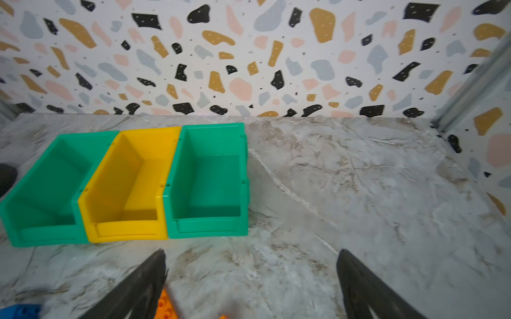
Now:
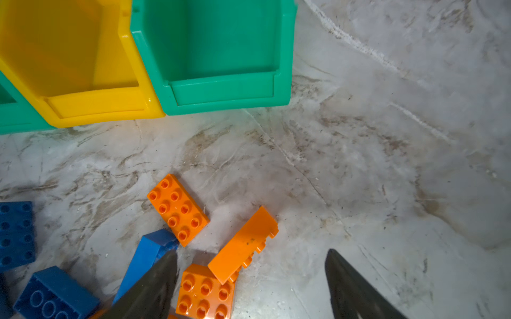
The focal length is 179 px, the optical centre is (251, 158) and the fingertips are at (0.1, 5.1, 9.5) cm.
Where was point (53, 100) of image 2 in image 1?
[100, 225]
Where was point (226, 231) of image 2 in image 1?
out of view
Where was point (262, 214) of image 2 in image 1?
out of view
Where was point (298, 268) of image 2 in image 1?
out of view
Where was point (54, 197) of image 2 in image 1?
[62, 301]
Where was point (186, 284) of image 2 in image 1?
out of view
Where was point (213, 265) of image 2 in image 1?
out of view
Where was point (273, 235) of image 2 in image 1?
out of view
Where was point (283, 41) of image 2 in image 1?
[242, 203]
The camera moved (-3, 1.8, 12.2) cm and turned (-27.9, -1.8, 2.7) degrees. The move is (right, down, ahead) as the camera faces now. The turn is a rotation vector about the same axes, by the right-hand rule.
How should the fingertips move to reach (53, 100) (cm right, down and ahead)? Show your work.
Match in image 1: (100, 225)
Lens distortion: small
Without the rotation = (100, 225) rotated by (27.9, 1.8, -2.7) degrees = (119, 141)
Parallax in x = 119 − 53 = 66 px
Pixels from centre = 119 − 251 = -132 px
Depth = (focal length × move right − pixels from centre × move ahead) ÷ parallax = (179 × (-3) − (-132) × 12.2) ÷ 66 = (-537 − (-1610.4)) ÷ 66 = 1073.4 ÷ 66 = 16.3 cm
Right of the camera ≈ -18.1 cm
Down from the camera ≈ -4.9 cm
From the fingertips = (right, down, depth) − fingertips = (-18.1, -4.9, 16.3) − (0.1, 5.1, 9.5) = (-18.2, -10.0, 6.8) cm
Between the fingers? no
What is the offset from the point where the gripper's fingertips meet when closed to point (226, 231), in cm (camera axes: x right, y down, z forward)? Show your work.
Match in image 1: out of view, so can't triangulate
Depth by eye ≈ 18.1 cm
Right of the camera ≈ -2.6 cm
Down from the camera ≈ 6.9 cm
From the fingertips = (right, down, depth) − fingertips = (-2.6, 6.9, 18.1) − (0.1, 5.1, 9.5) = (-2.7, 1.8, 8.6) cm
Between the fingers? no
